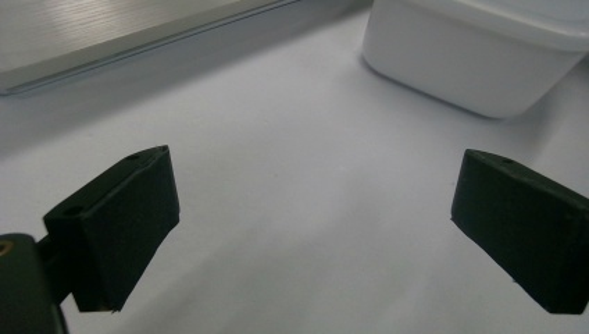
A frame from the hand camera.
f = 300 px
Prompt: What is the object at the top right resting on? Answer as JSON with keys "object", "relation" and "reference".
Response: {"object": "white container", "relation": "on", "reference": "white surface"}

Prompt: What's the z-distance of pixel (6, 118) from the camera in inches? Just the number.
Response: 6.2

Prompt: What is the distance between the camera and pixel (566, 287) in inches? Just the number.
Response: 2.4

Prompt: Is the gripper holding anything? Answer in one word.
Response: No

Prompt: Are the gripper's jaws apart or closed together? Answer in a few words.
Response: Apart

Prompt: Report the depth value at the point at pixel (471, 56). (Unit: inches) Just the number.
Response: 7.0

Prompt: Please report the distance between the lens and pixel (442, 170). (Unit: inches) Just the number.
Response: 6.7

